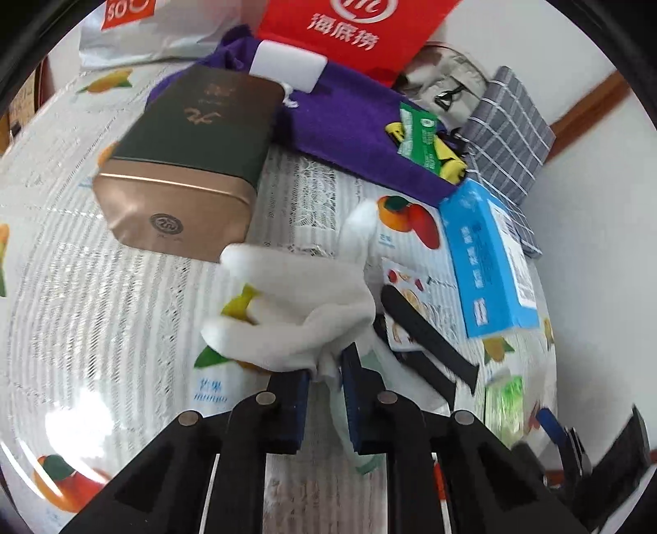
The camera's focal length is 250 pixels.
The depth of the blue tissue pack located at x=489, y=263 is 0.192 meters.
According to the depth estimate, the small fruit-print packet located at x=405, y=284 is 0.184 meters from the camera.
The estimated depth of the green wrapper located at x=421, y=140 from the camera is 0.255 meters.
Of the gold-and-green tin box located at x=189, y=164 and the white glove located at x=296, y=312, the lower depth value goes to the gold-and-green tin box.
